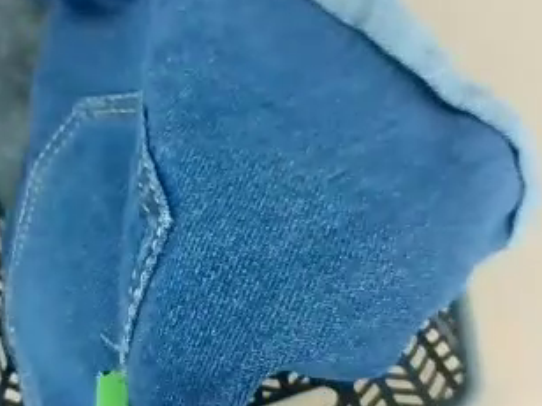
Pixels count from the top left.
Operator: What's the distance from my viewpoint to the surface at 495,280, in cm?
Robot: 43.3 cm.
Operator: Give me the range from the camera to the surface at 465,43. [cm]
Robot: Around 36.5 cm.
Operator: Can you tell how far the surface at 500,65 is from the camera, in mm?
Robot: About 374 mm.
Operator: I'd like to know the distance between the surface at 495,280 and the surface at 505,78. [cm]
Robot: About 14.2 cm, straight-line.
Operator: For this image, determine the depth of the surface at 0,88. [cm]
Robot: I'd say 32.5 cm.
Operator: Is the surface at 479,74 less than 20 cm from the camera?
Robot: No.
